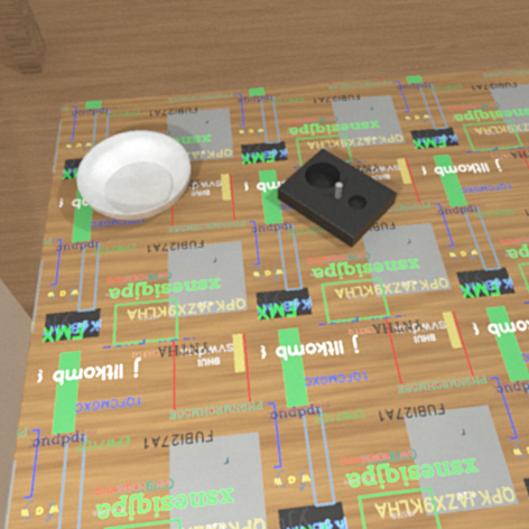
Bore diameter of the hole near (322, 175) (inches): 1.4
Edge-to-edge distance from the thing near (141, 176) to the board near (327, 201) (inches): 3.5
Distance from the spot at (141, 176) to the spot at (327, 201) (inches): 7.8
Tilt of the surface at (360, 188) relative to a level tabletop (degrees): 0
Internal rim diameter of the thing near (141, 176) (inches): 4.3
